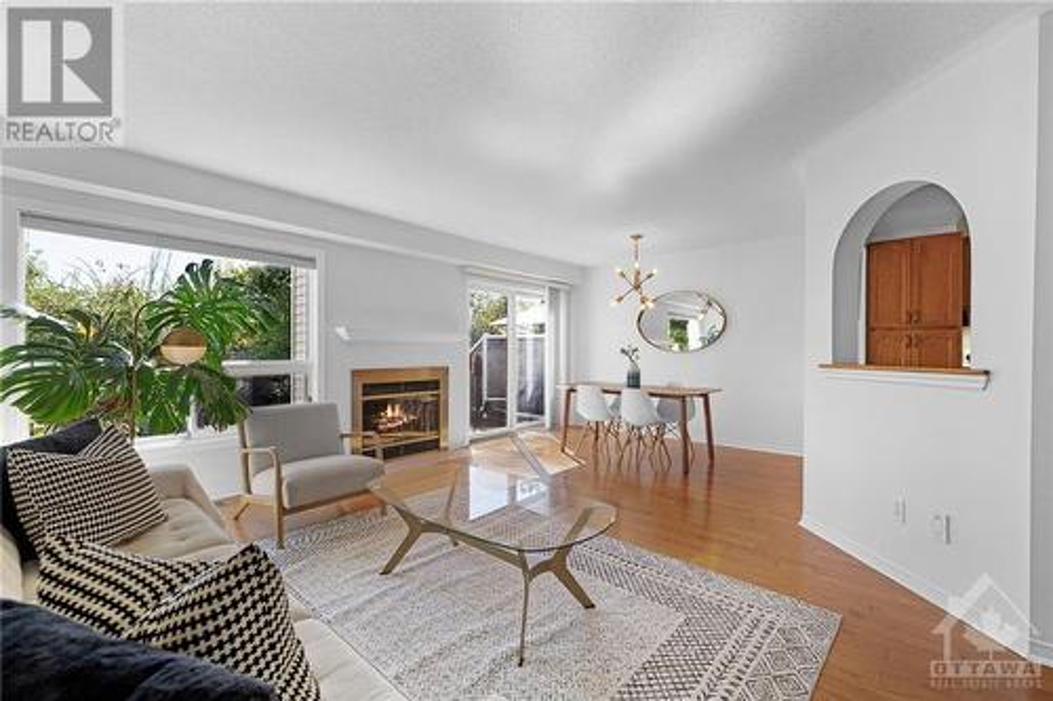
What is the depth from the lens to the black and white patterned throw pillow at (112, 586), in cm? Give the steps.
Edges: (44, 544), (208, 572)
True span across the view ≈ 29.2 cm
Span in pixels = √((208 − 44)² + (572 − 544)²) = 166 px
Focal length ≈ 470 px
Depth = focal length × true span ÷ span in pixels = 470 × 29.2 ÷ 166 = 82.7 cm
